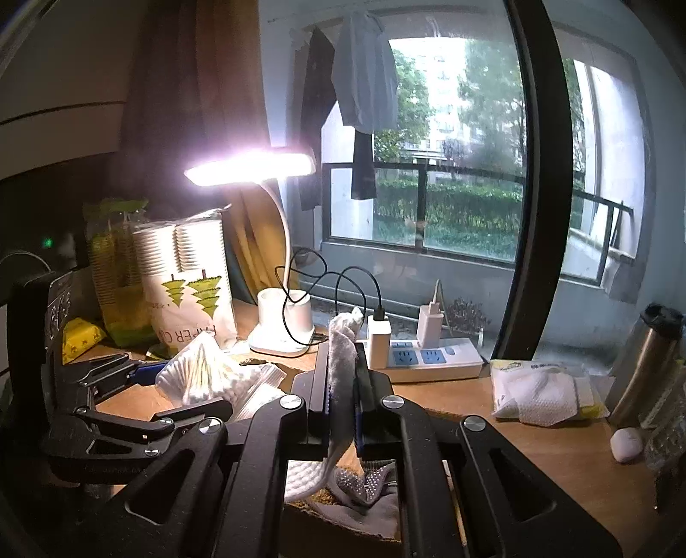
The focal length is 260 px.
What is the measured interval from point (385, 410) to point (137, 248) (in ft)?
1.271

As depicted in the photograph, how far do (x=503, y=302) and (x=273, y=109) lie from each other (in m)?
0.578

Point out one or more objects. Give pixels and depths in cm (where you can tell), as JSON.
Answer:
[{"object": "folded white cloth", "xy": [341, 374], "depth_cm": 9.3}, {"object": "box", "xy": [343, 528]}, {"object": "steel bottle", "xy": [642, 365]}, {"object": "white case", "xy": [625, 444]}, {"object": "power strip", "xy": [424, 361], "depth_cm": 34.5}]

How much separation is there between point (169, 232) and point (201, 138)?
0.196 m

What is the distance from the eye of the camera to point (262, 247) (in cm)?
44.9

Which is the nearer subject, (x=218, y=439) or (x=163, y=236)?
(x=218, y=439)

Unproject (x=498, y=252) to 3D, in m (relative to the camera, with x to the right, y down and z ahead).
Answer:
(0.295, -0.051, 0.424)

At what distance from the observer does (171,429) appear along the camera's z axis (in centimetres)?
10.7

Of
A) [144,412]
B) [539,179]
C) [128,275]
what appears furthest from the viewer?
[128,275]

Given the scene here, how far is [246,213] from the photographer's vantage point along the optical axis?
0.437m

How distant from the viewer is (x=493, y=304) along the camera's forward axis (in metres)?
0.454

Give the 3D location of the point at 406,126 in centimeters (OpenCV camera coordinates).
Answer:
(12.6, -28.7, 42.4)

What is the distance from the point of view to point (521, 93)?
0.971ft

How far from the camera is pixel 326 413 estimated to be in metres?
0.079

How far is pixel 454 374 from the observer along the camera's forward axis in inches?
13.10

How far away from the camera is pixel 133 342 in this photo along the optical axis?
1.189 feet

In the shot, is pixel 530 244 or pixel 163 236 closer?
pixel 163 236

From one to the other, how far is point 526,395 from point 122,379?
1.389ft
